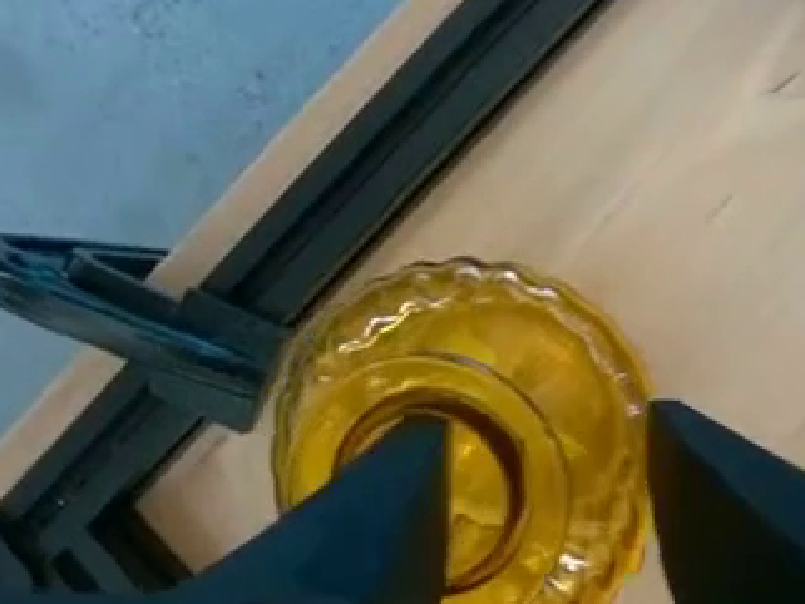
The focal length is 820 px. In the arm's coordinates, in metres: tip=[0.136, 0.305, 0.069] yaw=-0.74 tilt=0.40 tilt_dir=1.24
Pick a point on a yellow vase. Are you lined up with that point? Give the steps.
Yellow vase: at (465, 447)
Where the gripper would land: (546, 433)
Offset right in the picture ≈ -0.008 m
Offset up in the picture ≈ 0.000 m
Picture right, in the arm's axes = (cos(yaw), sin(yaw)) = (cos(-0.74), sin(-0.74)) = (0.738, -0.674)
Picture up, in the arm's axes = (-sin(yaw), cos(yaw)) = (0.674, 0.738)
Move = offset right × picture right + offset up × picture up = -0.008 × (0.738, -0.674) + 0.000 × (0.674, 0.738) = (-0.006, 0.005) m
Target = tip + move = (0.136, 0.305) + (-0.006, 0.005) = (0.130, 0.310) m
Distance to move = √((-0.006)² + 0.005²) = 0.008 m
Lined up (within 0.02 m)? 0.008 < 0.02, so yes
